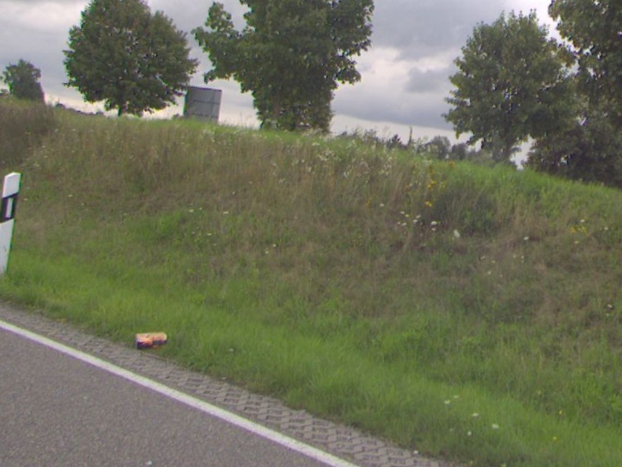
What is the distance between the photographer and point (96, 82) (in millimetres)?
62199

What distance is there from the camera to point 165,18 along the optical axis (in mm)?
64698

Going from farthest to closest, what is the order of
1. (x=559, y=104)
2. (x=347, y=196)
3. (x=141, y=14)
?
(x=141, y=14) → (x=559, y=104) → (x=347, y=196)

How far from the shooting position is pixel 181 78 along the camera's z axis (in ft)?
214

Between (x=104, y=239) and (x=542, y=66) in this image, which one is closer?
(x=104, y=239)

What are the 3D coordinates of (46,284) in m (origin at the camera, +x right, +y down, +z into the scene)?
(-2.45, 0.45, 8.65)

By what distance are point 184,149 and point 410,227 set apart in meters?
5.19

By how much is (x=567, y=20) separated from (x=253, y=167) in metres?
10.7

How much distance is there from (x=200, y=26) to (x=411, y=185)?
11.9 m

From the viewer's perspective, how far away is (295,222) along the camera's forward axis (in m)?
10.8

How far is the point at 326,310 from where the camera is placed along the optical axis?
8676 mm

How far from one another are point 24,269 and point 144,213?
11.7 feet

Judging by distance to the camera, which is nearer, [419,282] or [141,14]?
[419,282]

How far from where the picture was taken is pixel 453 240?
9.23 meters

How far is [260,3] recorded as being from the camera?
21284 mm

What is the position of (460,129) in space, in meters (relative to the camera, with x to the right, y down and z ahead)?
(7.86, -5.23, 43.61)

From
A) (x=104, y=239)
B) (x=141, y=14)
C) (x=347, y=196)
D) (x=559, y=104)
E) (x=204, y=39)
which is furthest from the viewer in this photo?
(x=141, y=14)

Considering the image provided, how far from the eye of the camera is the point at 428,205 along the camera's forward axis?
984cm

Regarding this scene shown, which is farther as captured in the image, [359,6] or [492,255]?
[359,6]

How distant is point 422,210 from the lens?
9.87 meters

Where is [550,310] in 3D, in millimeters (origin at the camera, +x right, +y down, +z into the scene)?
(2237, 702, 7750)

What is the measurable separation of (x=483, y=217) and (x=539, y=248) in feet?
3.09

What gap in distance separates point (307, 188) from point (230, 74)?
37.5 feet
